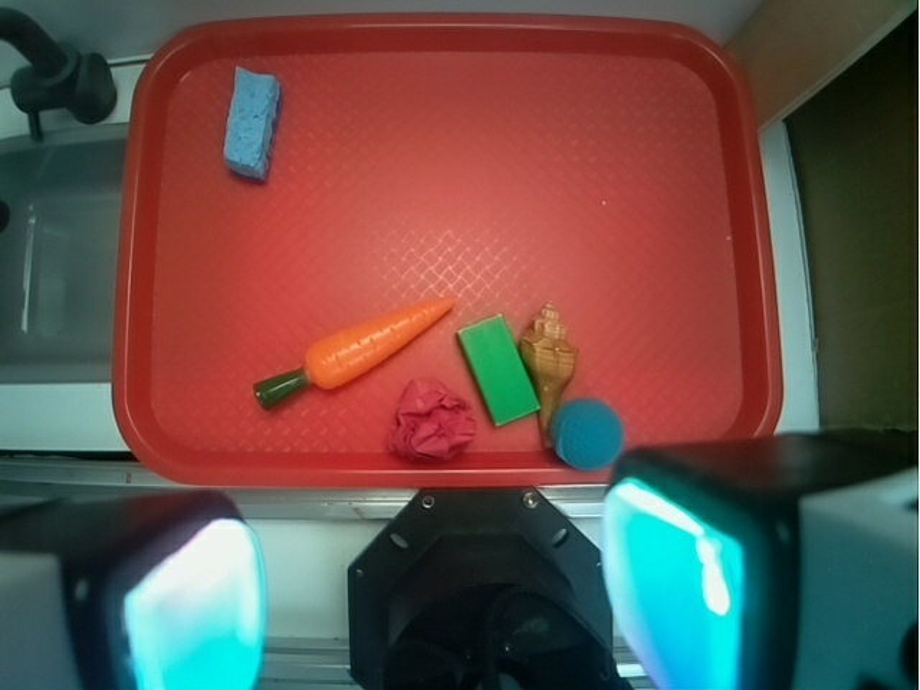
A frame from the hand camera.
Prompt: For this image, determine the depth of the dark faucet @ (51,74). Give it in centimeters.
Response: 28.1 centimeters

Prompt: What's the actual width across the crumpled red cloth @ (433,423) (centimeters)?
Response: 4.6 centimeters

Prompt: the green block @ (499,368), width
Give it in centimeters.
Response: 3.1 centimeters

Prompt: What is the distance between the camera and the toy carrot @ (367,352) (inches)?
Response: 11.0 inches

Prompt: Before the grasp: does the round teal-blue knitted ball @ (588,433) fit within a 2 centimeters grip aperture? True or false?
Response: false

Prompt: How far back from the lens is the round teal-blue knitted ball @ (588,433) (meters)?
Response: 0.275 meters

